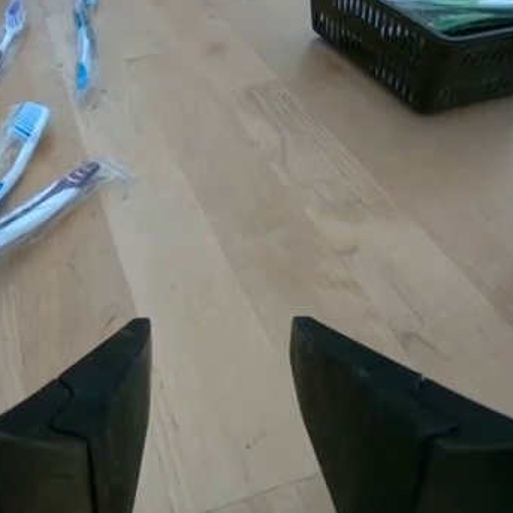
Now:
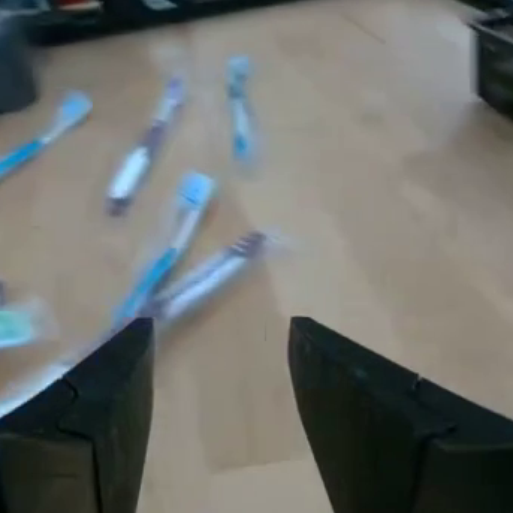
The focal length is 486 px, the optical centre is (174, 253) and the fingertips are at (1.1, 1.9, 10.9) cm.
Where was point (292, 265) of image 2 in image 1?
[126, 193]
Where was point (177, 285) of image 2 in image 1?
[2, 220]
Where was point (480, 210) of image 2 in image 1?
[308, 137]
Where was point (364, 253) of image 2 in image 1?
[198, 180]
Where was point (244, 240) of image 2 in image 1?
[78, 170]
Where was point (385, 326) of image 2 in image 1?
[213, 246]
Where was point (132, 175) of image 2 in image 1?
out of view
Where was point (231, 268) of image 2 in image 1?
[61, 200]
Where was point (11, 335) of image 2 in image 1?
out of view
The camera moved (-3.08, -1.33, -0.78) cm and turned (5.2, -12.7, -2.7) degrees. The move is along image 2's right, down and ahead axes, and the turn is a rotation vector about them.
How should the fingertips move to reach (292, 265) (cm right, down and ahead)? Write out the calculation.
Same point in image 1: (126, 193)
Lens distortion: small
Without the rotation = (126, 193) rotated by (-5.2, 12.7, 2.7) degrees = (236, 238)
Disparity in x = 236 - 292 = -56 px
Pixels from centre = 236 - 174 = 62 px
Depth = (focal length × move right - pixels from centre × move ahead) / disparity = (486 × (-3.08) - 62 × (-0.78)) / (-56) = (-1496.88 - (-48.36)) / (-56) = -1448.52 / (-56) = 25.9 cm
Right of the camera = (x - centre x) × depth / focal length = (292 - 174) × 25.9 / 486 = 6.3 cm
Down from the camera = (y - centre y) × depth / focal length = (265 - 253) × 25.9 / 486 = 0.6 cm
From the fingertips = (right, down, depth) - fingertips = (6.3, 0.6, 25.9) - (1.1, 1.9, 10.9) = (5.2, -1.3, 15.0) cm
Between the fingers? no
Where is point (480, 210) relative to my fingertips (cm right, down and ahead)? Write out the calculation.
Same point in image 1: (308, 137)
Lens distortion: too large to triangulate
Depth by eye ≈ 26.6 cm
Right of the camera ≈ 17.0 cm
Down from the camera ≈ -2.4 cm
From the fingertips = (right, down, depth) - fingertips = (17.0, -2.4, 26.6) - (1.1, 1.9, 10.9) = (15.9, -4.3, 15.7) cm
Between the fingers? no
